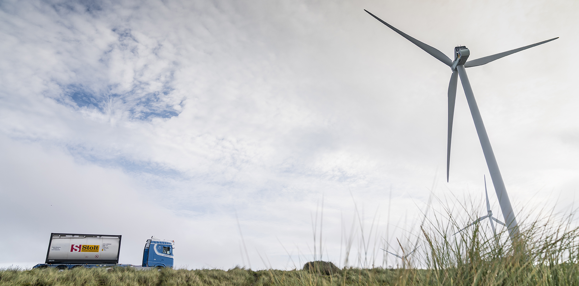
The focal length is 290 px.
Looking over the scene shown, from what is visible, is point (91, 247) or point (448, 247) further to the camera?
point (91, 247)

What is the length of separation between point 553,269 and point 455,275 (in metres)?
1.74

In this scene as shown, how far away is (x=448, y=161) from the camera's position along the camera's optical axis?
16000mm

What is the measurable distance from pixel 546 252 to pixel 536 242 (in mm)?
342

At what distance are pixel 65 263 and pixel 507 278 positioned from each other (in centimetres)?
3405

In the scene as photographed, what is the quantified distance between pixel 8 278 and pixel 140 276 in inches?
285

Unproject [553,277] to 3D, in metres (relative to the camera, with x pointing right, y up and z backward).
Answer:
(4.14, -2.11, -4.49)

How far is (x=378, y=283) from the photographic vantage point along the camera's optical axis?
5012 millimetres

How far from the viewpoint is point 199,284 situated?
64.5 ft

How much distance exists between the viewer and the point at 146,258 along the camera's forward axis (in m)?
28.6

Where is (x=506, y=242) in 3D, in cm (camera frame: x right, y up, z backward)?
(372, -170, -491)

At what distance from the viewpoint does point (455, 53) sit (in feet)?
49.2

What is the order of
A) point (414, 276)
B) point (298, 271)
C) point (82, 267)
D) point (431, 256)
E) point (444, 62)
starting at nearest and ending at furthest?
point (414, 276) → point (431, 256) → point (298, 271) → point (444, 62) → point (82, 267)

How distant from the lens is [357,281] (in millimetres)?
4910

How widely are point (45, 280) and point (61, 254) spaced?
11.8 meters

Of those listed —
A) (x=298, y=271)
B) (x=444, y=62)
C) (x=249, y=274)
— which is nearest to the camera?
(x=298, y=271)

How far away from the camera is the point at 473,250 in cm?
449

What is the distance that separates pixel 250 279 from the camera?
25.1m

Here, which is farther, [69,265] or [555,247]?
[69,265]

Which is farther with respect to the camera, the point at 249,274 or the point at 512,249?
the point at 249,274

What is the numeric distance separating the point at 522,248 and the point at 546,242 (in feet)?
2.76

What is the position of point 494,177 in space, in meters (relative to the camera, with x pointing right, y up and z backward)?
(7.73, -1.30, -10.80)

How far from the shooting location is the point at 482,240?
498 centimetres
